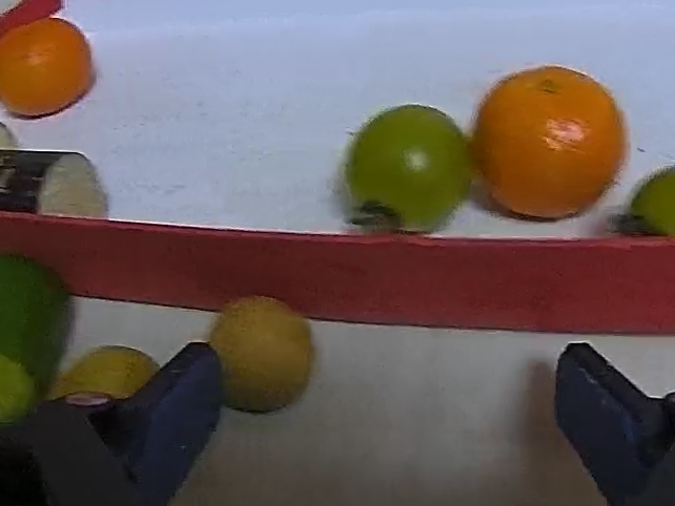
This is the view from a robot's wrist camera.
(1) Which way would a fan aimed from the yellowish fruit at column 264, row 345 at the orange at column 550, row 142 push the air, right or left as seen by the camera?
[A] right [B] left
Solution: [A] right
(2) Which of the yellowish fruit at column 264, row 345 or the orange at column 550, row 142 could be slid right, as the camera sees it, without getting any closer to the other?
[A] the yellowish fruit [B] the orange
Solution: [B] the orange
